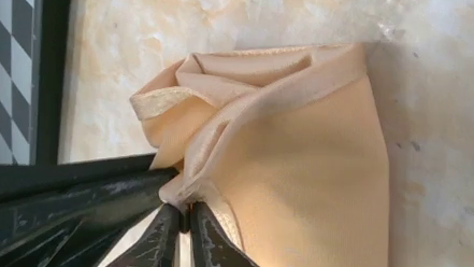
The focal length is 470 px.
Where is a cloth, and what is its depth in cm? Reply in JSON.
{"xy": [259, 117], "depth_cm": 13.1}
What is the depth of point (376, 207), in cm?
13.8
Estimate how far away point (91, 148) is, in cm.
30.6
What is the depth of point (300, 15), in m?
0.153
